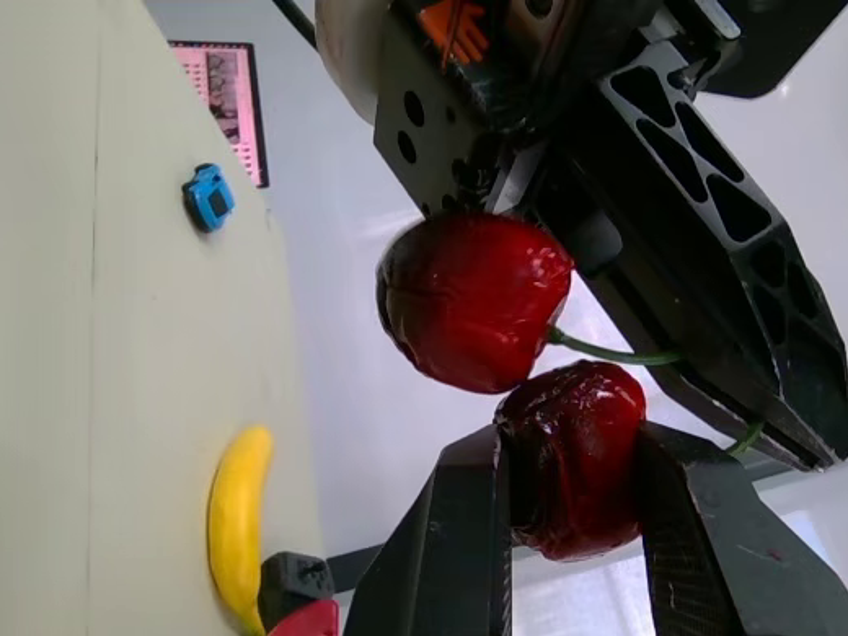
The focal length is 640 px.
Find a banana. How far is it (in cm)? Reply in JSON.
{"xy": [237, 519], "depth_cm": 43.6}
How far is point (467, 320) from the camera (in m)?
0.094
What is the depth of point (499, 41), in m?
0.093
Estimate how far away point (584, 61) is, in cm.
8.9
